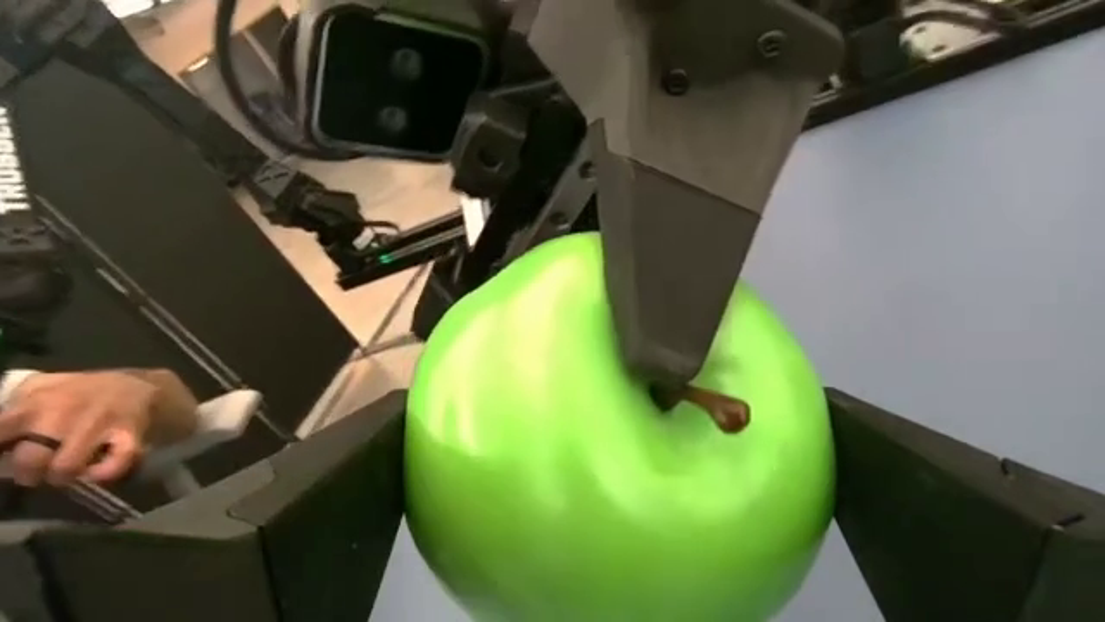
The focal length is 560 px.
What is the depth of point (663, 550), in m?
0.074
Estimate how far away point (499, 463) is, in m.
0.078
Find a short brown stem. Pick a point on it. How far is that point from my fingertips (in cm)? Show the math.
Where the fingertips would meet: at (608, 409), depth ≈ 10.9 cm
Short brown stem: at (715, 410), depth ≈ 8.0 cm
Ahead = object depth - fingertip depth = 8.0 - 10.9 = -2.9 cm
Right of the fingertips ≈ 1.3 cm
Down from the fingertips ≈ -0.5 cm
Distance = √(ahead² + right² + down²) = √((-2.9)² + 1.3² + (-0.5)²) = 3.2 cm
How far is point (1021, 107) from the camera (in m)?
0.367
